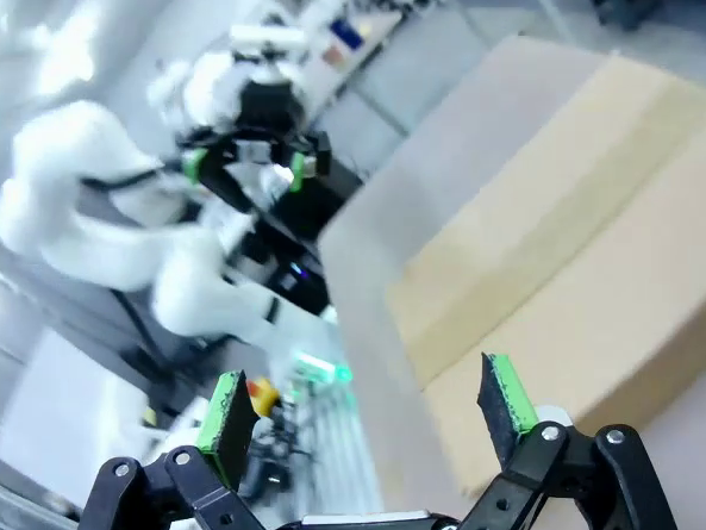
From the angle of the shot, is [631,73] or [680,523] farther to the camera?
[631,73]

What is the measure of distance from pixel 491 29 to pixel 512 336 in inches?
119.81

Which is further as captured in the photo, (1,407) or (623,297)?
(1,407)

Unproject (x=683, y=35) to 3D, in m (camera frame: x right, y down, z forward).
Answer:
(1.528, -1.069, 1.370)

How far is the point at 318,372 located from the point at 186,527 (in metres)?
0.48

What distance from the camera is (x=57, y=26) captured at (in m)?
2.36

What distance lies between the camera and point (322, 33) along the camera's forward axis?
1.58 meters

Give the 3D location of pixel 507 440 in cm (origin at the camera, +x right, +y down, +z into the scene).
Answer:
(4.4, 4.9, 11.0)

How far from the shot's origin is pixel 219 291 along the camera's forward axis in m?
0.72

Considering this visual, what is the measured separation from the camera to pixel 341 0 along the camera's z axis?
15.261ft

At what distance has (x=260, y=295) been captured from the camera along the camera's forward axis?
2.590ft

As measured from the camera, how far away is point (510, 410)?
109 millimetres

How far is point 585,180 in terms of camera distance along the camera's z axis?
1.029ft

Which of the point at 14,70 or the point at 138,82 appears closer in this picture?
the point at 14,70

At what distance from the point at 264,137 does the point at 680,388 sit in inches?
17.14

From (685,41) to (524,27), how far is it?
3.828ft

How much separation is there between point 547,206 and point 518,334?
0.376 feet

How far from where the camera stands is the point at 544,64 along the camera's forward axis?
0.62 meters

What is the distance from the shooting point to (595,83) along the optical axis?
0.35 metres

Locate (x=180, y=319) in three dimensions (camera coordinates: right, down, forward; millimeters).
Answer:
(-284, 89, 672)

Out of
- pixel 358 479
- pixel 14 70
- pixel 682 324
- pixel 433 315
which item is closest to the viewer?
pixel 682 324

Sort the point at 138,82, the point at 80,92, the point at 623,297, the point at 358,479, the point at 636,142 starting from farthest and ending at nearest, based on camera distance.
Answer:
the point at 138,82 > the point at 80,92 > the point at 358,479 > the point at 636,142 > the point at 623,297

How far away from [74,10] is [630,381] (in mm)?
3780
